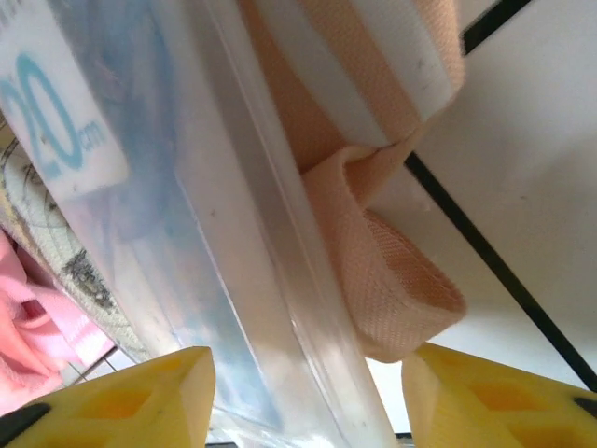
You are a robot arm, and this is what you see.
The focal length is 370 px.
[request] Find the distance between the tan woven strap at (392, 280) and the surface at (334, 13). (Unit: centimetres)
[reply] ~5.1 cm
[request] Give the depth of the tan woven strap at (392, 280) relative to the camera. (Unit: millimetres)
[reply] ~76 mm
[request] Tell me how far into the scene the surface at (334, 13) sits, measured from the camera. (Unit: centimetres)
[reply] ~6.3 cm
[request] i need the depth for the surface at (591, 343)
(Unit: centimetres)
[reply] ~8.6 cm
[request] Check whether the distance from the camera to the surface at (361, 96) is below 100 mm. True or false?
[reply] true
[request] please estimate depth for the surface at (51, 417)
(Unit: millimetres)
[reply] ~60 mm
